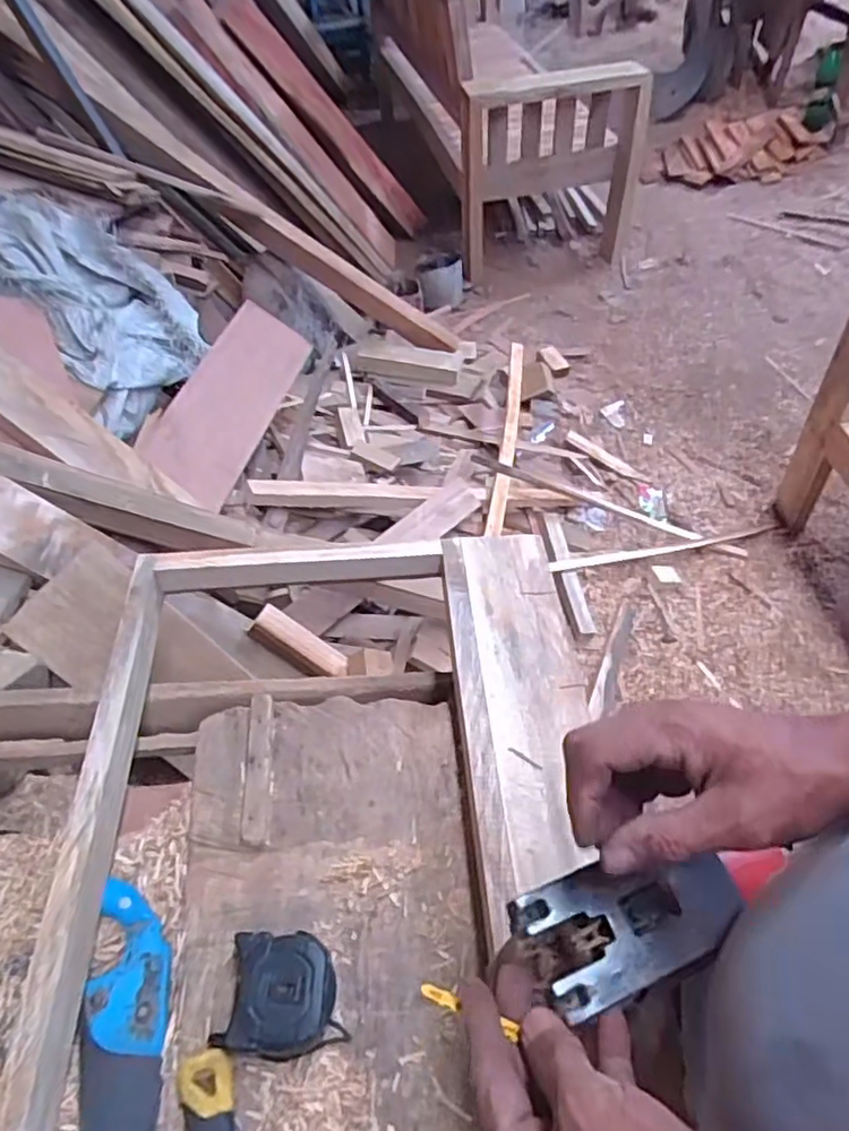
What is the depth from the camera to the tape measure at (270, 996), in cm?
55.7
